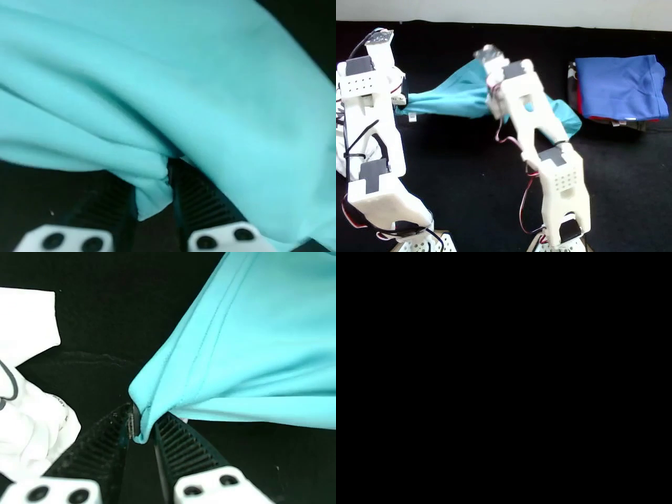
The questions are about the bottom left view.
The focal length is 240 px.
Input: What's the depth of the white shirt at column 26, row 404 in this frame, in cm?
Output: approx. 18.5 centimeters
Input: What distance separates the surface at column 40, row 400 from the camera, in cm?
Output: approx. 19.0 centimeters
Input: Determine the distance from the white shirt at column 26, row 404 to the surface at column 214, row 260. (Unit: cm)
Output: approx. 17.9 centimeters
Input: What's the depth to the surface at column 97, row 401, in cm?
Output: approx. 20.8 centimeters
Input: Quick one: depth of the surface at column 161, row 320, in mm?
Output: approx. 189 millimeters
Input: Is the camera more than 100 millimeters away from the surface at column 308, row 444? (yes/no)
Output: yes
